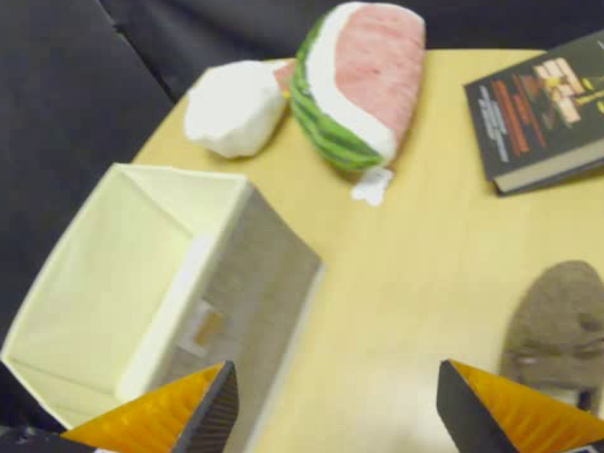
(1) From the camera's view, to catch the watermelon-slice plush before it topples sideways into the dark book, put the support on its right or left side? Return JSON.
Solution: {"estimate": "right"}
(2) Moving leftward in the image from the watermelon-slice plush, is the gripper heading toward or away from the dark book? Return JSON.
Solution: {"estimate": "away from"}
